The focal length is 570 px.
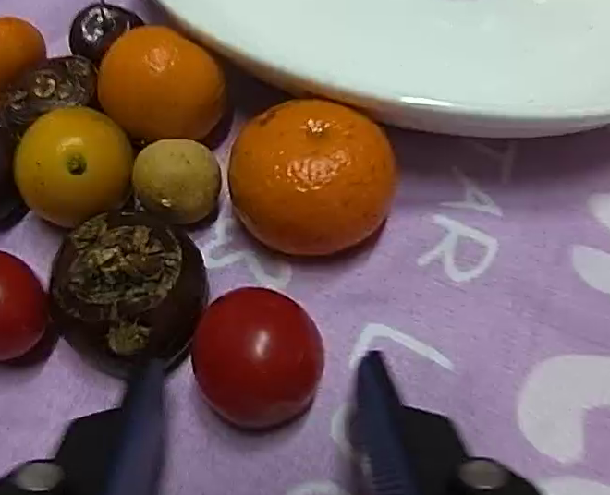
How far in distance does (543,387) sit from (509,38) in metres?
0.14

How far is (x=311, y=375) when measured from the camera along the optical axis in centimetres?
12.2

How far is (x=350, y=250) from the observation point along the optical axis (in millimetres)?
159

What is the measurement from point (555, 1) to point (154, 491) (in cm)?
24.4

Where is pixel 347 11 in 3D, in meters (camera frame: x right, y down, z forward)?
(0.018, -0.092, 0.210)

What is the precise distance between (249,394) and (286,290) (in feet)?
0.14

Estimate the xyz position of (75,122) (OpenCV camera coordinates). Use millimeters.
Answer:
(-63, -34, 145)

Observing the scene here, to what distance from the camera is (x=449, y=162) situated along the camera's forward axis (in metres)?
0.18

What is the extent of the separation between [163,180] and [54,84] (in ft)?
0.20

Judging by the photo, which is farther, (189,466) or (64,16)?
(64,16)

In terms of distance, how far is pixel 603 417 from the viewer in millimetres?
133

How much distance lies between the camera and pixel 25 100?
167 millimetres

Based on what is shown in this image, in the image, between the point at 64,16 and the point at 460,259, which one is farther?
the point at 64,16

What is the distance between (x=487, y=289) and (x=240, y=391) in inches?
3.02

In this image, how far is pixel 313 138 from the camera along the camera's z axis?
141 mm

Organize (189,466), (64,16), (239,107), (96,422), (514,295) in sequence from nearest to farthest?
(96,422) < (189,466) < (514,295) < (239,107) < (64,16)

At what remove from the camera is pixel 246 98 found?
0.619 ft

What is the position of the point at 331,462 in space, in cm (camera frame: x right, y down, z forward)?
(0.7, 5.2, 13.0)

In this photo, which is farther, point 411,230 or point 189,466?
point 411,230

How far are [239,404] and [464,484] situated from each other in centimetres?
5.5

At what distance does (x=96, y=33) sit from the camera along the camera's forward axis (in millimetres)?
179

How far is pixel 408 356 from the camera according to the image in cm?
14.5

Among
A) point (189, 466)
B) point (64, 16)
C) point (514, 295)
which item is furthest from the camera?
point (64, 16)
